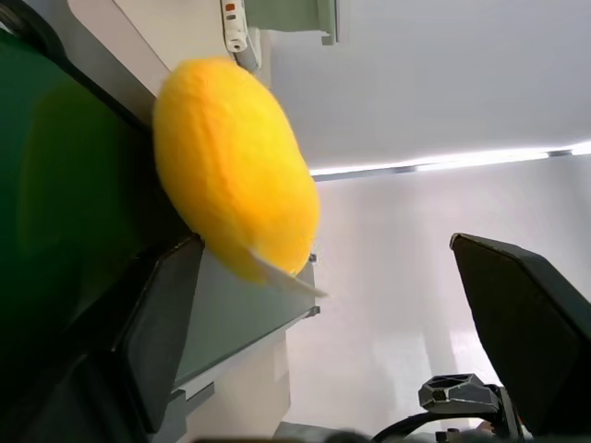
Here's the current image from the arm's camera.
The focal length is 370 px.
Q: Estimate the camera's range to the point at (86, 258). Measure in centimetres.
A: 8.2 centimetres
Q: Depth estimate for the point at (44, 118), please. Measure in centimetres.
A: 7.4 centimetres
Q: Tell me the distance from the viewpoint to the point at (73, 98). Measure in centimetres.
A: 8.3 centimetres
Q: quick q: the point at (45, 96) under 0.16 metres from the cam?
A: yes
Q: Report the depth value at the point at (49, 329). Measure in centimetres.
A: 7.2 centimetres
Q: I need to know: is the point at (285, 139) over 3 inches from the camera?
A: yes
